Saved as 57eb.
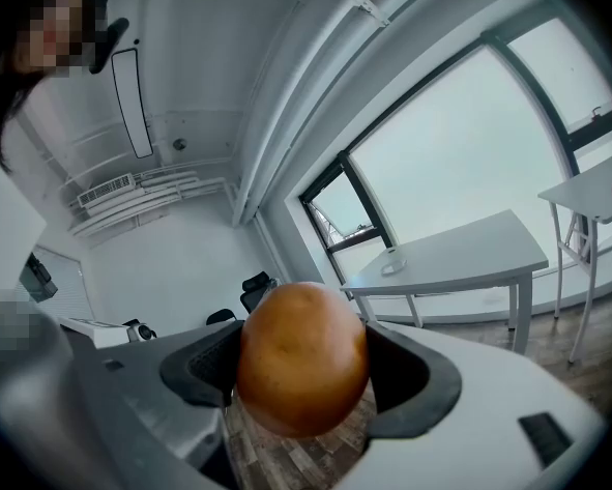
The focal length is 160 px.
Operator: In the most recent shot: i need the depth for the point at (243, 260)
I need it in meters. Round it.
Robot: around 2.6 m
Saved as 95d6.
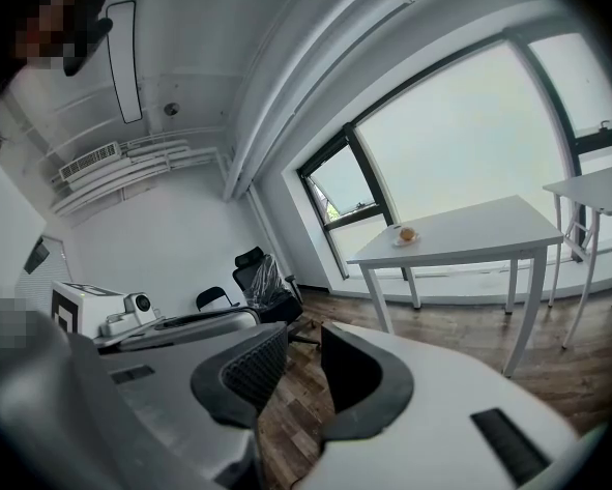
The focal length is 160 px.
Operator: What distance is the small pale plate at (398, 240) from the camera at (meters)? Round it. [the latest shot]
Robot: around 0.7 m
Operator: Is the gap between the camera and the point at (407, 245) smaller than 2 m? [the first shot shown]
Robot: yes
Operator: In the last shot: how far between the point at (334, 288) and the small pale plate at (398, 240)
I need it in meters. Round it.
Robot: around 1.5 m
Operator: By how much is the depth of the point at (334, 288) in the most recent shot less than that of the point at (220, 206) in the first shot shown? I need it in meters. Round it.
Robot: 0.5 m
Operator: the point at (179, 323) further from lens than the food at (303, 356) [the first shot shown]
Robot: yes
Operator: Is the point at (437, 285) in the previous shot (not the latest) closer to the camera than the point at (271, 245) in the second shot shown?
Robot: yes
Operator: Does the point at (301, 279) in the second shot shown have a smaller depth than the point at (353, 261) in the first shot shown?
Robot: no
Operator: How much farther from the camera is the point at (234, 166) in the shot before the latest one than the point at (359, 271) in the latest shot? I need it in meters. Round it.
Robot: 0.5 m
